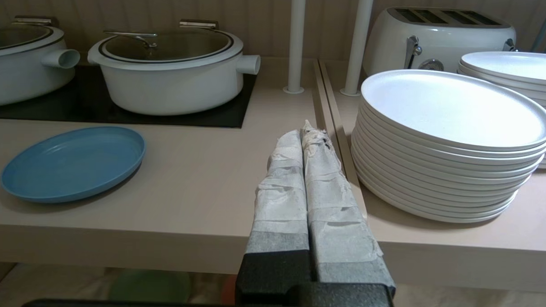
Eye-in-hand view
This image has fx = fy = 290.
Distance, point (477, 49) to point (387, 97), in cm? 33.6 centimetres
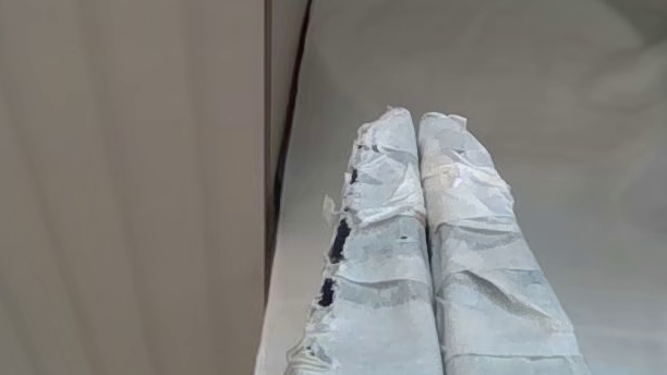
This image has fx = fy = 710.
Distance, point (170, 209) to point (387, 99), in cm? 13.6 centimetres
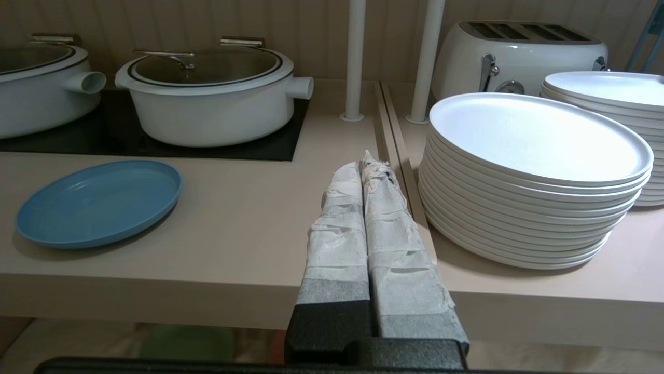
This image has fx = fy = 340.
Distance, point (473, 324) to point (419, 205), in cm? 13.8 centimetres
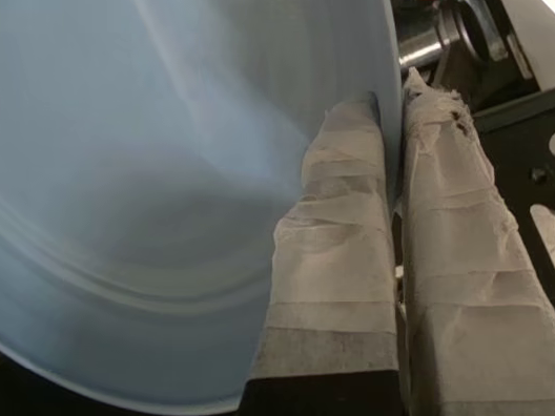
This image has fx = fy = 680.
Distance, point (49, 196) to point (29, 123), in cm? 2.3 centimetres
